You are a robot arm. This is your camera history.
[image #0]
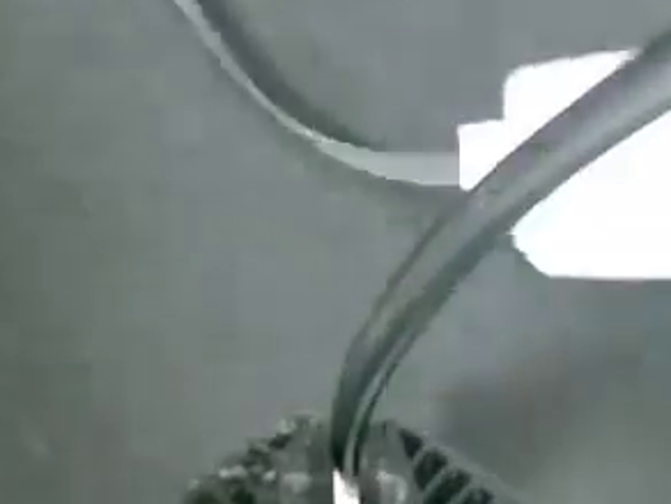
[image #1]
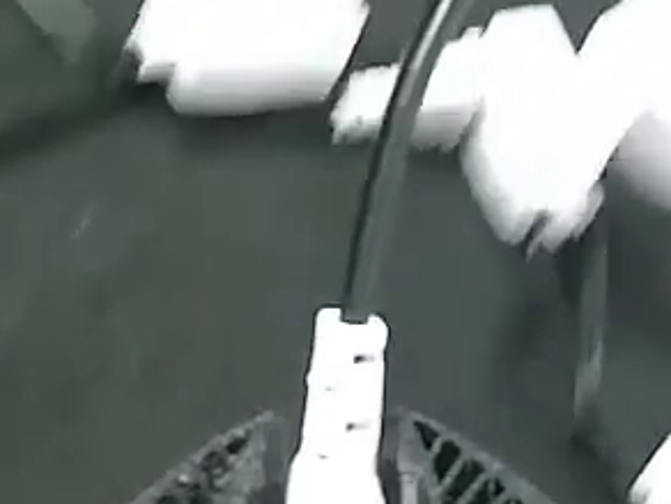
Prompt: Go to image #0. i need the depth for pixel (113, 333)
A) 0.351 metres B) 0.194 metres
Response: B)

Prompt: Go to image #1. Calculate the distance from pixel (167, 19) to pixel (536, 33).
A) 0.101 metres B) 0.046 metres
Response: A)

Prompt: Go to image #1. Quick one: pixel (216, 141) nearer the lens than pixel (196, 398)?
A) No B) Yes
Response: A)

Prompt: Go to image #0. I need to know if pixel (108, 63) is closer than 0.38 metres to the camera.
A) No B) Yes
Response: B)

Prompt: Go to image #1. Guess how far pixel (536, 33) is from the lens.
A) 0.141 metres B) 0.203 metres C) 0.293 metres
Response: C)

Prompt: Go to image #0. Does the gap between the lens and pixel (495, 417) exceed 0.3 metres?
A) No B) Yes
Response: A)

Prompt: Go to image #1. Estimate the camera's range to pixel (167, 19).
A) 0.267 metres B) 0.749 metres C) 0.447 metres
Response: A)

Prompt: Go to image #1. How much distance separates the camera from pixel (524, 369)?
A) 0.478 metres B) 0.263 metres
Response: B)

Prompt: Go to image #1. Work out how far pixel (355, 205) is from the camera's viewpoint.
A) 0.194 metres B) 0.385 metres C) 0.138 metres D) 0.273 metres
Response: D)

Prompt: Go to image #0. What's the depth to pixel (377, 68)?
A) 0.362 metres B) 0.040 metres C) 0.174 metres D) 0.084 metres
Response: C)

